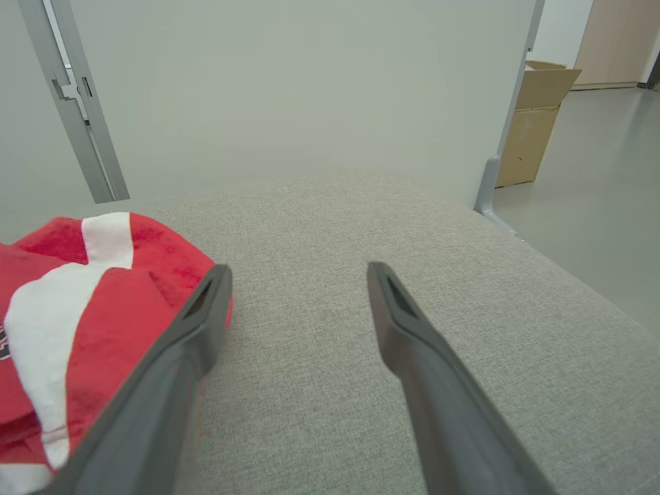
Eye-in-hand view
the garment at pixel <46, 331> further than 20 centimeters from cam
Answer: No.
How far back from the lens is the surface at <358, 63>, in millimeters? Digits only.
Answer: 736
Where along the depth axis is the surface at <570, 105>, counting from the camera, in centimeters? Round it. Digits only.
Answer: 268
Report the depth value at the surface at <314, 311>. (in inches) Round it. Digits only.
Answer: 11
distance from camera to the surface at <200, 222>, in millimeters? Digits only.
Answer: 368
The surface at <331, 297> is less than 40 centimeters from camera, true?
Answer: Yes.
